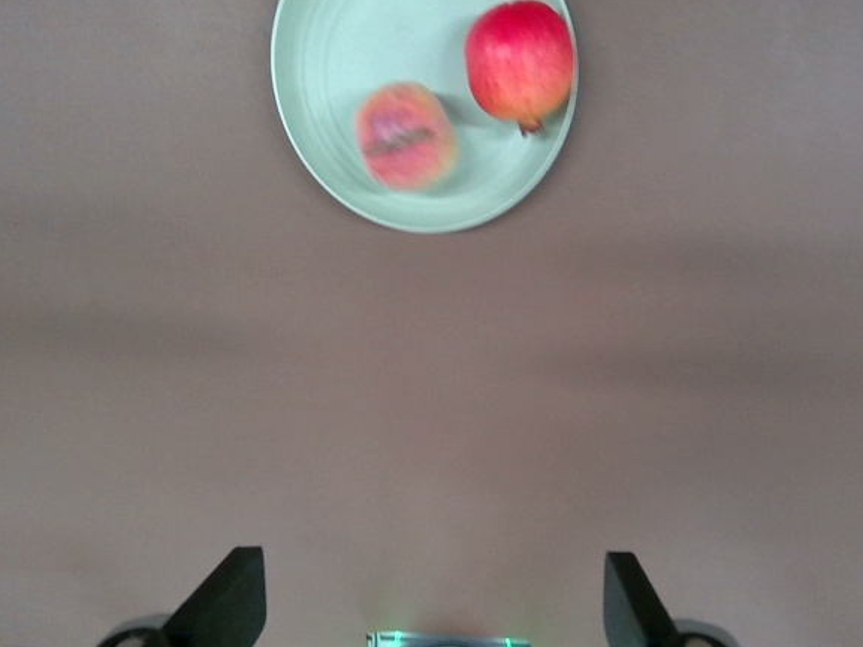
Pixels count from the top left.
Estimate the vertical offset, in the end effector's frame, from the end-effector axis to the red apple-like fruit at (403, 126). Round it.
The TCP, moving up or down in gripper coordinates to center on the red apple-like fruit at (403, 126), needs to go 7 inches up.
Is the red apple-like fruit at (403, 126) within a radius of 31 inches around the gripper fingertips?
yes
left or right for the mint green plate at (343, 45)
The side of the gripper that the mint green plate is on is the left.
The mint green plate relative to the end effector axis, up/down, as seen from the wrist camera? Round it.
In gripper coordinates, the vertical delta from the gripper's pointing axis to the mint green plate is 10 inches up.
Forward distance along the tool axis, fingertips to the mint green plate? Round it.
In the pointing direction, the distance still to close between the jaws and the mint green plate is 12 inches.
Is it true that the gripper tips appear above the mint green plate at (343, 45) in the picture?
No.
